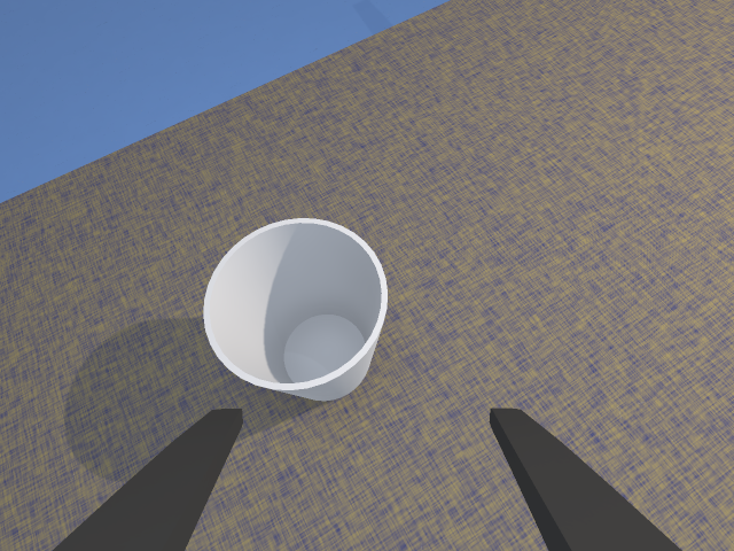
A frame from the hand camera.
**How far away from the viewer does the cup at (297, 308) sit?
A) 0.64 m
B) 0.21 m
C) 0.44 m
D) 0.30 m**
D

**Does the spot at (45, 525) lie farther from the camera than the spot at (234, 355)?
A) No
B) Yes**
B

**Is the spot at (325, 122) more than 0.5 m from where the picture was taken?
A) No
B) Yes**
A

**Please tell me the depth of the spot at (469, 91) as seen from the camera.
A) 0.69 m
B) 0.41 m**
B

**quick check: the spot at (455, 411) or the spot at (648, 226) closer to cam?
A) the spot at (455, 411)
B) the spot at (648, 226)**
A

**Could you estimate how far the spot at (635, 475) is from the camera?
A) 0.27 m
B) 0.41 m**
A

